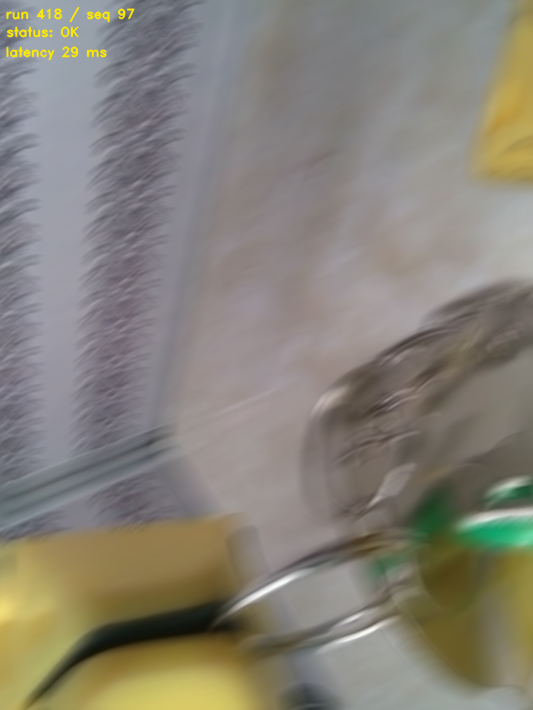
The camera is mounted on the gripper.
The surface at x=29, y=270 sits 55 centimeters from the camera.
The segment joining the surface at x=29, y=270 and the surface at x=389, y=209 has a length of 35 centimeters.
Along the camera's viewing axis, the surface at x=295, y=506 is 60 centimeters out.
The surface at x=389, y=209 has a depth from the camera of 40 centimeters.
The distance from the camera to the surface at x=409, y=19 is 35 centimeters.
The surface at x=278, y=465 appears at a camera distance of 61 centimeters.
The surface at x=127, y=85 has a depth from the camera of 48 centimeters.
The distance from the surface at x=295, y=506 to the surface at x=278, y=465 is 5 centimeters.
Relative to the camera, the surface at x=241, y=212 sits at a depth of 54 centimeters.
